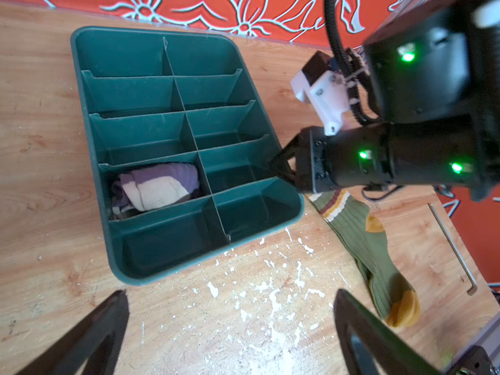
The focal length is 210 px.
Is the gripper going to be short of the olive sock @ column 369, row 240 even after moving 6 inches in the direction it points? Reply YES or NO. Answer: YES
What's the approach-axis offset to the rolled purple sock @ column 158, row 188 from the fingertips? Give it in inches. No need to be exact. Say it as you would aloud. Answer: six inches
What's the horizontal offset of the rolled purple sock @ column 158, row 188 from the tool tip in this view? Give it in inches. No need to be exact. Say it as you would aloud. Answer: left by three inches
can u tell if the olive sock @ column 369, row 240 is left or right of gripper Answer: right
